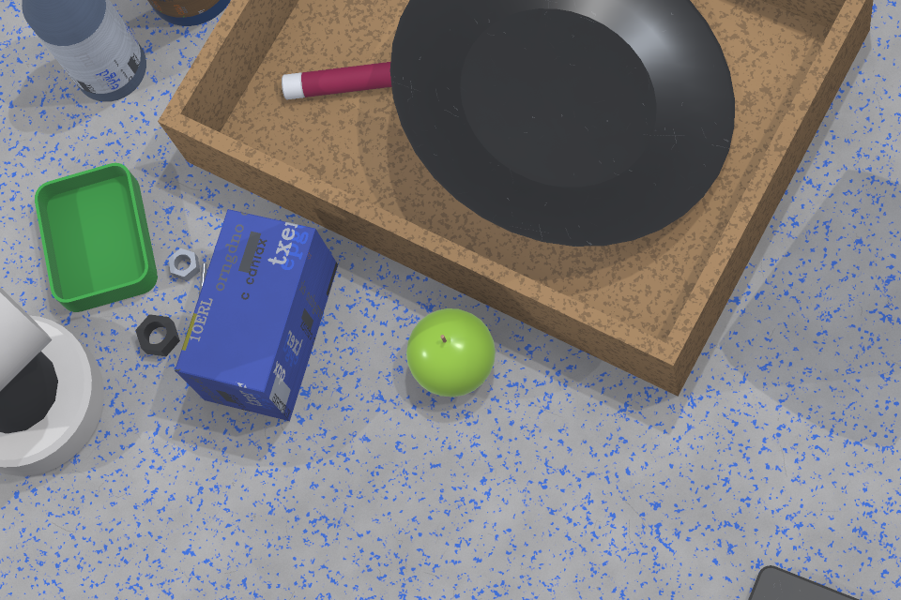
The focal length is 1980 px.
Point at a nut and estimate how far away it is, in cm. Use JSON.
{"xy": [152, 325], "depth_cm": 140.2}
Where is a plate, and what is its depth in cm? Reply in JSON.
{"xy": [565, 111], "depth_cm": 137.9}
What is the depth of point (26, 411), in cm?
133.8
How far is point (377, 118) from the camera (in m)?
1.431
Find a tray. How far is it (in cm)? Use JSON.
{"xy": [95, 237], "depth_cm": 143.5}
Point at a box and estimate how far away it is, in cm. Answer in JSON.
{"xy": [257, 315], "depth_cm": 131.7}
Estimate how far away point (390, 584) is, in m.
1.326
